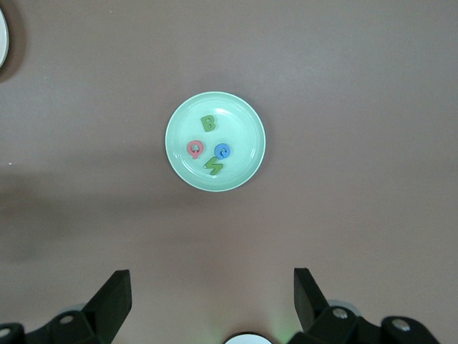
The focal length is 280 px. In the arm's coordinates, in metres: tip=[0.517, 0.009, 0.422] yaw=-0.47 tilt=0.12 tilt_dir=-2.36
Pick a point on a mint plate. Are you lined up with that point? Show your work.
Mint plate: at (179, 161)
Spot straight below the gripper: (230, 155)
Offset right in the image ≈ -0.105 m
Offset up in the image ≈ -0.009 m
Image right, in the arm's axes = (cos(yaw), sin(yaw)) = (cos(-0.47), sin(-0.47)) = (0.892, -0.453)
Image up, in the arm's axes = (-sin(yaw), cos(yaw)) = (0.453, 0.892)
Move = offset right · image right + offset up · image up = -0.105 · (0.892, -0.453) + (-0.009) · (0.453, 0.892) = (-0.098, 0.040) m
New position = tip + move = (0.517, 0.009) + (-0.098, 0.040) = (0.419, 0.049) m
Length of the move = √((-0.098)² + 0.040²) = 0.106 m
Lined up (within 0.02 m)? 0.106 ≥ 0.02, so no
